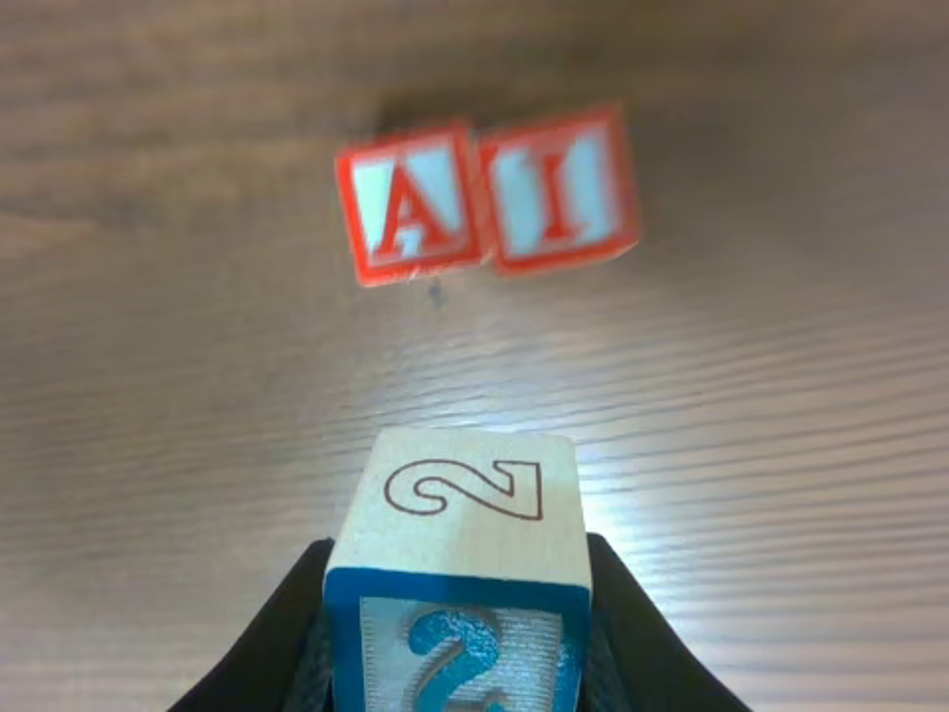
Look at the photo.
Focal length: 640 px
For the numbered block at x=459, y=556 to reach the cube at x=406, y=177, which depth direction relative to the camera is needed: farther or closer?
Farther.
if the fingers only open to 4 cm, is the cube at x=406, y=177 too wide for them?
No.
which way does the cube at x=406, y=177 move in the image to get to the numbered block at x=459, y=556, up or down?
Down.
